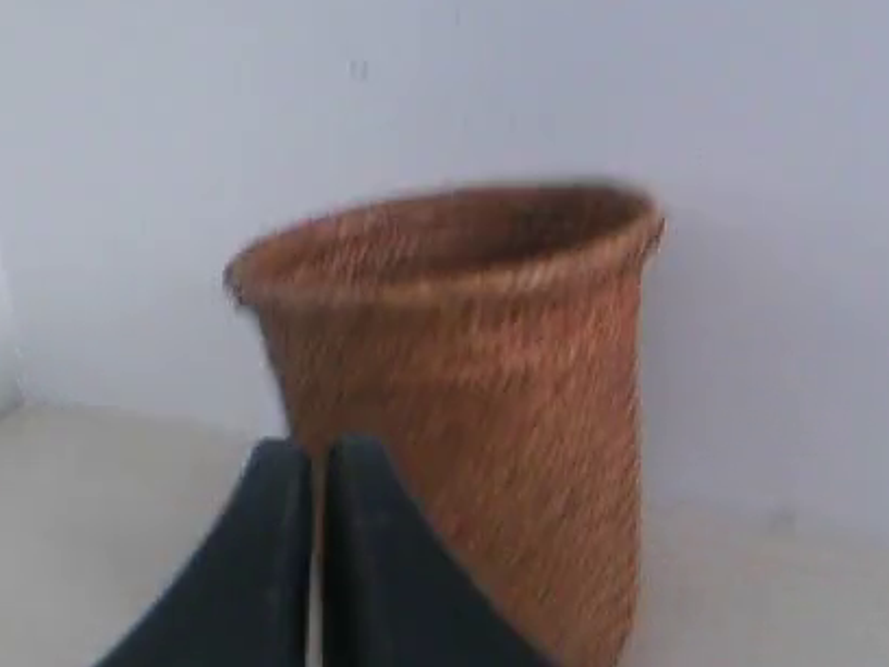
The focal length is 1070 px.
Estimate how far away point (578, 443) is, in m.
0.573
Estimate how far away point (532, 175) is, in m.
0.775
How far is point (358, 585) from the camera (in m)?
0.086
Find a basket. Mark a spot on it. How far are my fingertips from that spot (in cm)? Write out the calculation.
Where the fingertips would meet: pixel (320, 514), depth ~ 12.0 cm
Basket: pixel (456, 325), depth ~ 53.5 cm
Ahead = object depth - fingertip depth = 53.5 - 12.0 = 41.5 cm
Right of the fingertips ~ 6.6 cm
Down from the fingertips ~ 1.6 cm
Distance = sqrt(ahead**2 + right**2 + down**2) = sqrt(41.5**2 + 6.6**2 + 1.6**2) = 42.1 cm
